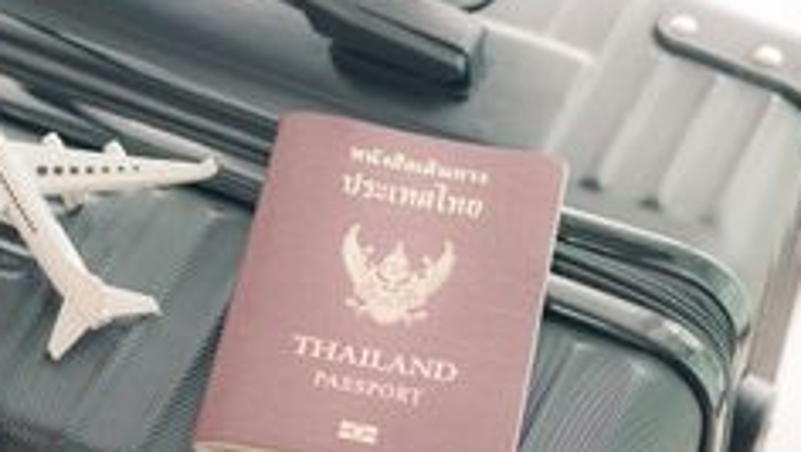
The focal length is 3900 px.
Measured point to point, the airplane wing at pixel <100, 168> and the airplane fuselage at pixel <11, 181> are 0.03 m apart.
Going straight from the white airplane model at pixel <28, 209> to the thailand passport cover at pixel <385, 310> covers 0.11 m.
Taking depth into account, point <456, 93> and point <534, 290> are 0.09 m apart.
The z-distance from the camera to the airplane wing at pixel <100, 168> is 1.20 m.
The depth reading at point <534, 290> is 1.18 m.
